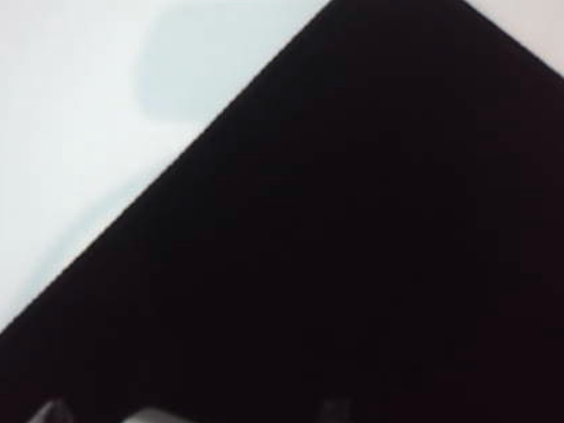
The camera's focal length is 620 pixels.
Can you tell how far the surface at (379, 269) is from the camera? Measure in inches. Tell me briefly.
Estimated at 5.1 inches.
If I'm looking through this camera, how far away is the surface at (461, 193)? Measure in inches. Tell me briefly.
5.2 inches from the camera.
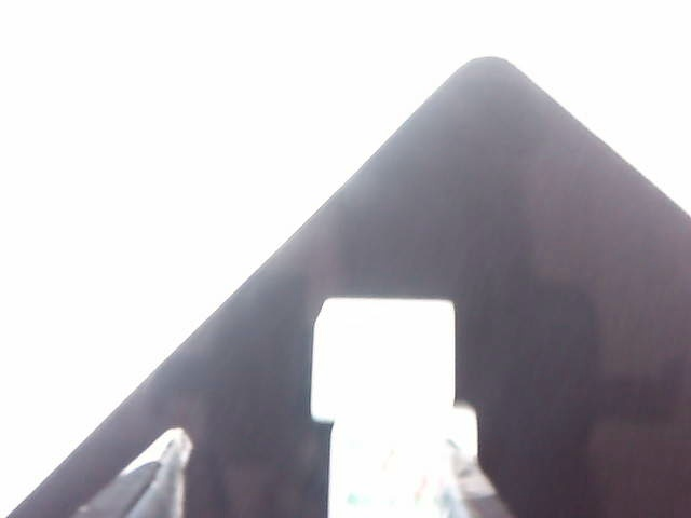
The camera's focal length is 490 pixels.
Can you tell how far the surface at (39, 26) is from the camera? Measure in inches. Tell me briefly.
Estimated at 8.6 inches.
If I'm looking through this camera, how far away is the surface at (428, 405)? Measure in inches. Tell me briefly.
6.0 inches from the camera.
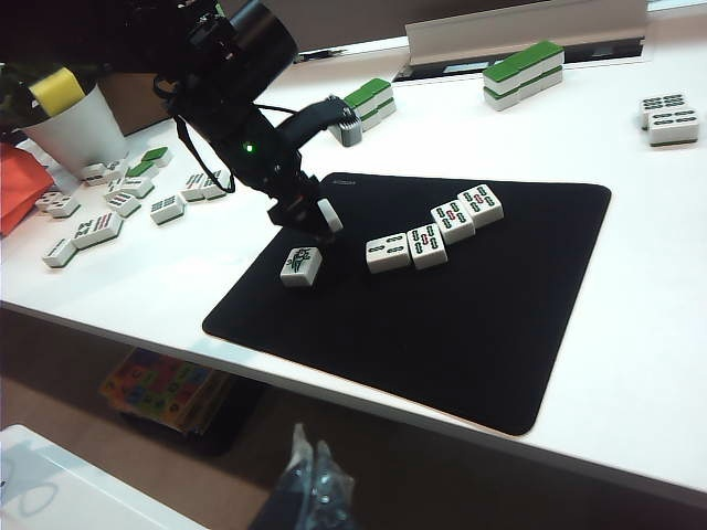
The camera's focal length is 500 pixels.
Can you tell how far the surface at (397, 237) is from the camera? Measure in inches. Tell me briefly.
Estimated at 20.4 inches.
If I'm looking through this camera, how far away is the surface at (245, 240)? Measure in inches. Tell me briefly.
25.6 inches from the camera.
